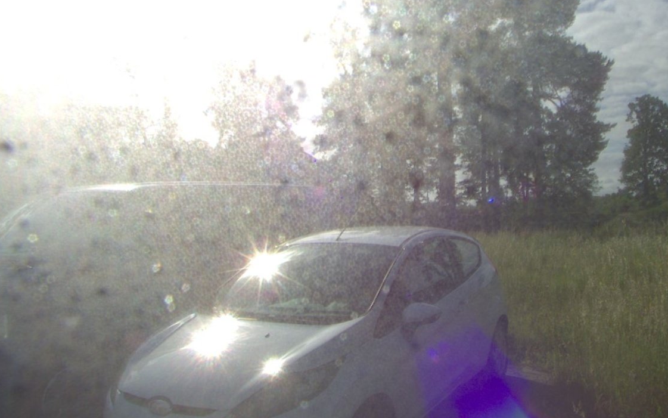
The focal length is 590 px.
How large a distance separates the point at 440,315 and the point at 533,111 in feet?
176

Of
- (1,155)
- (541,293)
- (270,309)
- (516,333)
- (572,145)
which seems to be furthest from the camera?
(572,145)

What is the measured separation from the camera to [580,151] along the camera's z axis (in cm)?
4277

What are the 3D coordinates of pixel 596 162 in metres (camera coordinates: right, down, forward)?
(20.65, -3.50, 44.94)

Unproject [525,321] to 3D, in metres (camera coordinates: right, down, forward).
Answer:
(2.23, 1.26, 6.64)

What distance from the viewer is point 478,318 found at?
4669 mm

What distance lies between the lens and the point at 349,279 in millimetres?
5175

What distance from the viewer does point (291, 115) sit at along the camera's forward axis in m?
62.3

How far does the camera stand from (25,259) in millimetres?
4557

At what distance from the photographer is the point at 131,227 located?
20.5 ft

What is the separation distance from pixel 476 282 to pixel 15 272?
355cm

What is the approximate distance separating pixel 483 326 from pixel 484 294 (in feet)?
0.86

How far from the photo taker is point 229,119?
68.9 m

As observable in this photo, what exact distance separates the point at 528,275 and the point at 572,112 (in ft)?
124

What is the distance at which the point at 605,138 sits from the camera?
44934 millimetres

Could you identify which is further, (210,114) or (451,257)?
(210,114)

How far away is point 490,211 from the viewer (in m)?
51.6

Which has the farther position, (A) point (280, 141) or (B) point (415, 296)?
(A) point (280, 141)

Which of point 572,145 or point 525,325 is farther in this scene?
point 572,145

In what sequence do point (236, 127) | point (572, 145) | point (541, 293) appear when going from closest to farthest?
point (541, 293) → point (572, 145) → point (236, 127)

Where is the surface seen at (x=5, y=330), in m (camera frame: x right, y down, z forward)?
(-2.15, 0.77, 3.94)

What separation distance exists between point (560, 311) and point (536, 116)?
40.8m

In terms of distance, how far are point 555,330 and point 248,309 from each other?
3.70 metres
